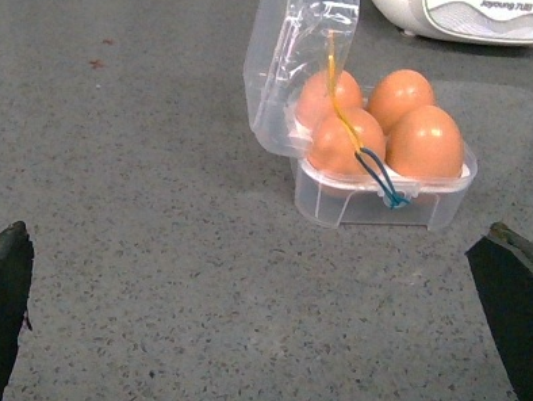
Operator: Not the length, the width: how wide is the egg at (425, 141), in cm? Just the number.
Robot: 4.0
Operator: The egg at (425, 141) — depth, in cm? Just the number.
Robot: 29.2
